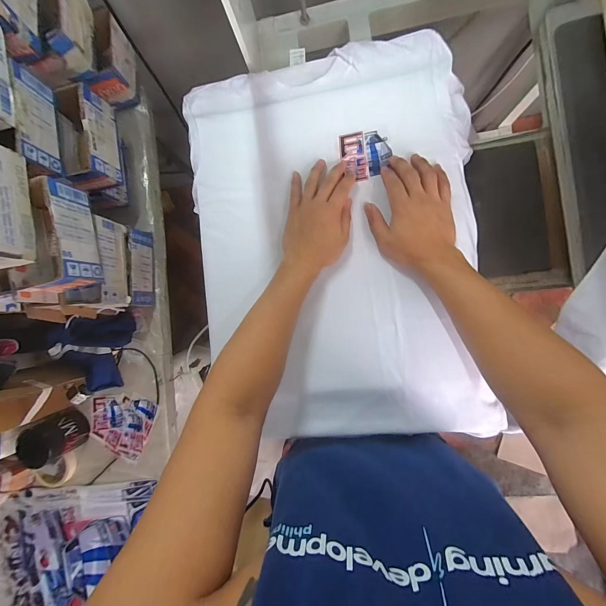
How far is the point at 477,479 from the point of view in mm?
344

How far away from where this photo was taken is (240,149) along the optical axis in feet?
1.62

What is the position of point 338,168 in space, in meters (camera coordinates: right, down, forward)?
(0.053, -0.203, 0.453)

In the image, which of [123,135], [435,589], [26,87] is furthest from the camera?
[123,135]

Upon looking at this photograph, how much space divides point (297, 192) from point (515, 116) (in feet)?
3.54

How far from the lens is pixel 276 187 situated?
1.577ft

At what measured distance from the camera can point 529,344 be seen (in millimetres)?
317

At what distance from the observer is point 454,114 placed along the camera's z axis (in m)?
0.46

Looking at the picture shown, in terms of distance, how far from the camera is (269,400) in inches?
14.43

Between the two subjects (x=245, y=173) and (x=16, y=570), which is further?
(x=16, y=570)

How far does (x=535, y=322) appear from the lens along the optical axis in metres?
0.33

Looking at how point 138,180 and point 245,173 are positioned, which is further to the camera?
point 138,180

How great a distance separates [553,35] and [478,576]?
678 millimetres

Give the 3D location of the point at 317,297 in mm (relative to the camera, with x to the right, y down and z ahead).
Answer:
(22, -8, 476)

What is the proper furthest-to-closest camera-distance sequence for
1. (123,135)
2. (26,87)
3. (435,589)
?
(123,135) > (26,87) > (435,589)

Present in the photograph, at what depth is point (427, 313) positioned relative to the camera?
45.8 cm

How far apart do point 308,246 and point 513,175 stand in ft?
1.27

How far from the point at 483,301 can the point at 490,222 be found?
267mm

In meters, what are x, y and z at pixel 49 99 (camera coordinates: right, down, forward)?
(-0.434, -0.348, 0.489)

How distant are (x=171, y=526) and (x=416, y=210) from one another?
430 mm

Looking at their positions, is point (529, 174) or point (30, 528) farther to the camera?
point (30, 528)

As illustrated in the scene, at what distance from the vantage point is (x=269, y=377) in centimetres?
36.7

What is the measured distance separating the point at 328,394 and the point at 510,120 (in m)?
1.22
